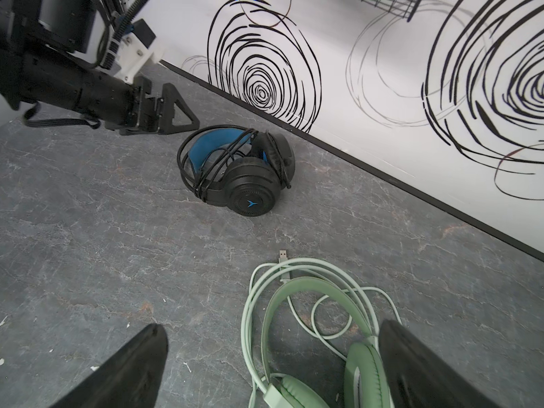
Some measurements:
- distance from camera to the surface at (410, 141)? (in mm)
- 461 millimetres
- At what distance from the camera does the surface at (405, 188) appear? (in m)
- 0.513 metres
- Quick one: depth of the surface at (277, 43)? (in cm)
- 47.1 centimetres
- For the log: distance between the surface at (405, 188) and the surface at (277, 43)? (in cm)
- 40.5 centimetres
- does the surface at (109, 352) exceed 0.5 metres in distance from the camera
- no
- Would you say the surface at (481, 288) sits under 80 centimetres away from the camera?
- yes
